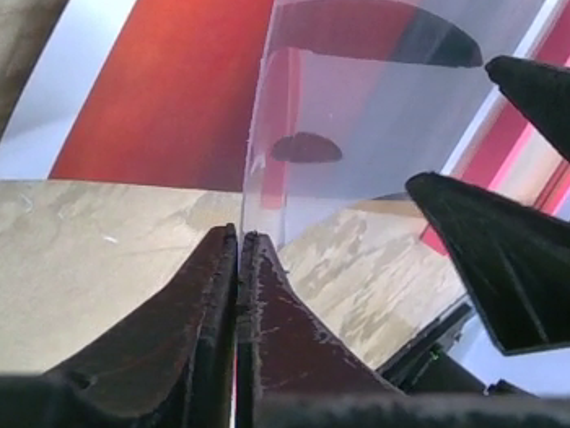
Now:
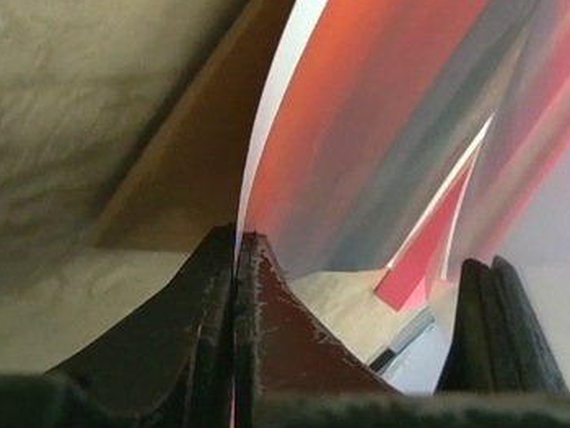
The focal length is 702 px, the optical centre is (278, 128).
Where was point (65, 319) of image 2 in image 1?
[37, 241]
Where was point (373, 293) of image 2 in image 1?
[420, 240]
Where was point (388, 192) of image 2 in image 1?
[399, 130]
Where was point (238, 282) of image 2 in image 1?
on the gripper
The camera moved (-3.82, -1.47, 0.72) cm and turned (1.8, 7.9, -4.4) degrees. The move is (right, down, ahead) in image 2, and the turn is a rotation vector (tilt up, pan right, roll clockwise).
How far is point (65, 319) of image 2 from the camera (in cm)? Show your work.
Match in image 1: (37, 241)
Lens distortion: small
With the camera's turn undone = (37, 241) rotated by (-1.8, -7.9, 4.4) degrees = (-89, 247)
Disparity in x = -89 - 65 = -154 px
Pixels from centre = -89 - 278 = -367 px
Depth = (focal length * move right - pixels from centre * move ahead) / disparity = (702 * (-3.82) - (-367) * 0.72) / (-154) = (-2681.64 - (-264.24)) / (-154) = -2417.4 / (-154) = 15.7 cm
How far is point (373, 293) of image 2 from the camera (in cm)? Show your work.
Match in image 1: (420, 240)
Lens distortion: small
With the camera's turn undone = (420, 240) rotated by (-1.8, -7.9, 4.4) degrees = (312, 267)
Disparity in x = 312 - 373 = -61 px
Pixels from centre = 312 - 278 = 34 px
Depth = (focal length * move right - pixels from centre * move ahead) / disparity = (702 * (-3.82) - 34 * 0.72) / (-61) = (-2681.64 - 24.48) / (-61) = -2706.12 / (-61) = 44.4 cm
